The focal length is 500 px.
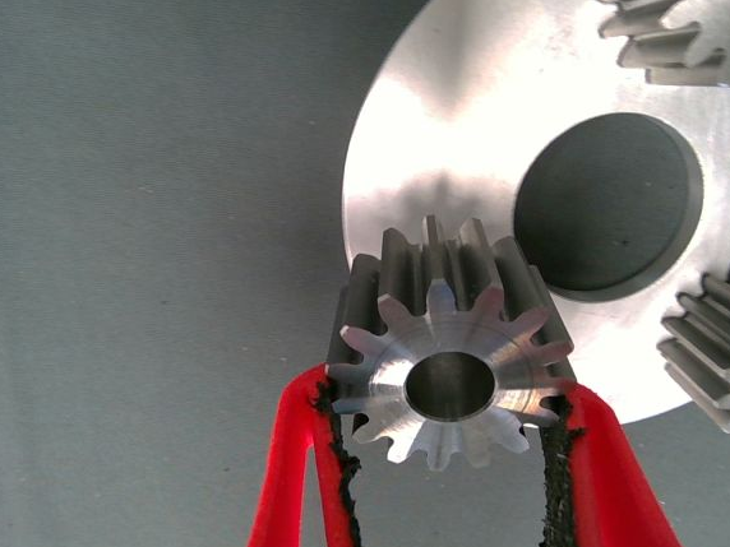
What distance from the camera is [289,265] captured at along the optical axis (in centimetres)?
13.5

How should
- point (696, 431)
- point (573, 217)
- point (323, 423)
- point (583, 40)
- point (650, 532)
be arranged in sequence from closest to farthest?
point (650, 532) → point (323, 423) → point (583, 40) → point (573, 217) → point (696, 431)

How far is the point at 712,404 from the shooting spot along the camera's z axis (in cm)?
11.7

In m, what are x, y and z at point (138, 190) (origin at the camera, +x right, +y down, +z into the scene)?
(-0.057, -0.021, 0.128)

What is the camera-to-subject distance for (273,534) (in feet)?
0.217

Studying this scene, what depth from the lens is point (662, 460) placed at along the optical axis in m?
0.158

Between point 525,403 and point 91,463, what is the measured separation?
14.0 centimetres

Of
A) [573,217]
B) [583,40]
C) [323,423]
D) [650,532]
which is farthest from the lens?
[573,217]

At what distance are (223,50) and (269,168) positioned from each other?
0.029 metres

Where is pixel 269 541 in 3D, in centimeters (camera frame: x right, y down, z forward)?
(-1.2, 3.5, 6.5)

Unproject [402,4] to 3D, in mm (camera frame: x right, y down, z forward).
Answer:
(9, -62, 112)

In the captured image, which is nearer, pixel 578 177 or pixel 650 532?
pixel 650 532

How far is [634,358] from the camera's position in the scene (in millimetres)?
136

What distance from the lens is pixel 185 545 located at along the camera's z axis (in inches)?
6.81

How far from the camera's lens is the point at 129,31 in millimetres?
114

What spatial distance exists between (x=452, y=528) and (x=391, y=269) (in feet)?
0.403

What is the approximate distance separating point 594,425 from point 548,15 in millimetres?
84

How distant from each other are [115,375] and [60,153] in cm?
6.4

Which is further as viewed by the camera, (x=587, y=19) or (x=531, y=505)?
(x=531, y=505)

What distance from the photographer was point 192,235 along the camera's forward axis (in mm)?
132

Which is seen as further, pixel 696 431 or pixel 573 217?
pixel 696 431

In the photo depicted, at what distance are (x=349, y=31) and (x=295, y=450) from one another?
91 mm

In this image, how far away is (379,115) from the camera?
0.371 ft
